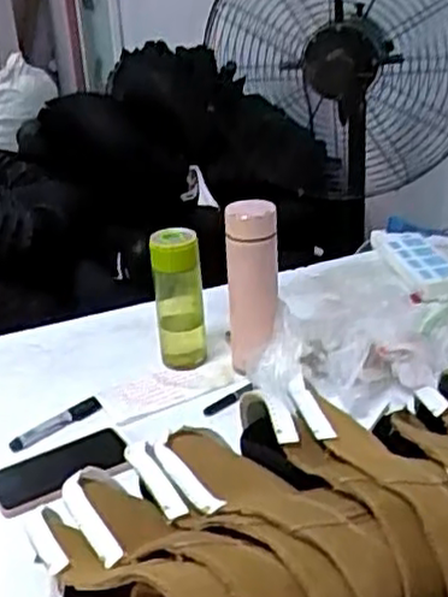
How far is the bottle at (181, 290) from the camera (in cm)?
110.0
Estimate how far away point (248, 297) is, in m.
1.026
